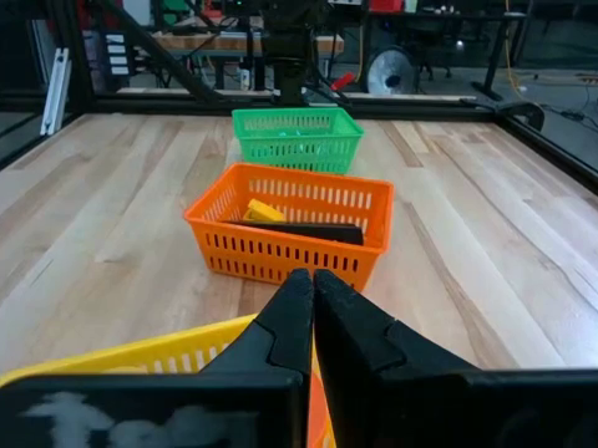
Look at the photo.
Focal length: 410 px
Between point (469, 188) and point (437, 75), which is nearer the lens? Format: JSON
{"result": "point (469, 188)"}
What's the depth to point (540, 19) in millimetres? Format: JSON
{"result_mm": 4566}
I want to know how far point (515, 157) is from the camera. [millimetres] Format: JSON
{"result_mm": 581}
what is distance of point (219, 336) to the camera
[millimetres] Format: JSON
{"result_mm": 209}
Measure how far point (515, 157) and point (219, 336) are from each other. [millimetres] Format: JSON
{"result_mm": 529}
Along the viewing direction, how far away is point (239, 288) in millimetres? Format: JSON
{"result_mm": 318}
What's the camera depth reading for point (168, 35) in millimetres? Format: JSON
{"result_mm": 1589}
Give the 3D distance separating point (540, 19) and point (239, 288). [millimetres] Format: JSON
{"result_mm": 5552}
